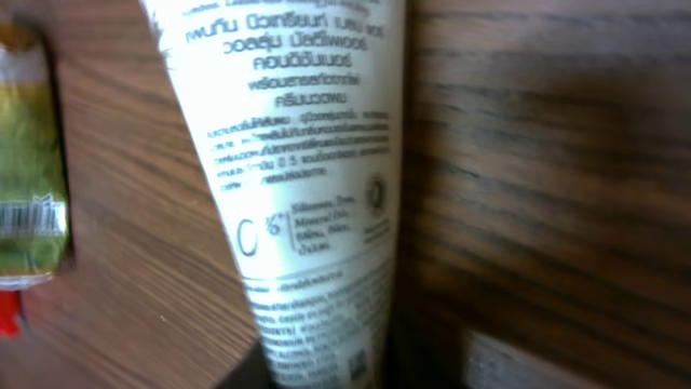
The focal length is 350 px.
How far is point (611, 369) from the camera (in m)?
0.081
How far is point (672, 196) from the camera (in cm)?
7.0
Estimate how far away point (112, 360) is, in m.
0.212
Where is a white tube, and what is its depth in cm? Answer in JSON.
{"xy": [286, 65], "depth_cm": 6.7}
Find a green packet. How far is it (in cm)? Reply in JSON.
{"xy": [35, 231], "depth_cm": 19.4}
